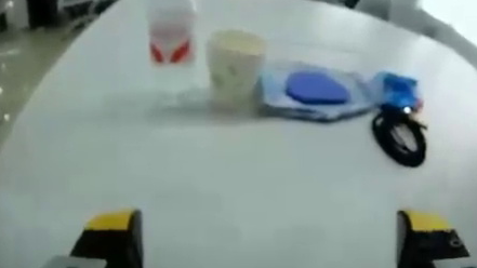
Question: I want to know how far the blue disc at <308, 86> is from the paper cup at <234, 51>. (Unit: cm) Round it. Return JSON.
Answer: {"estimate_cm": 14}

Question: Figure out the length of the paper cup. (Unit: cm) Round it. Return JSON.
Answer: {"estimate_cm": 9}

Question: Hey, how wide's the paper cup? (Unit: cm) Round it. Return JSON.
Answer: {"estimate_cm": 6}

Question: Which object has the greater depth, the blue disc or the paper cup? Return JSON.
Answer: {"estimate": "blue disc"}

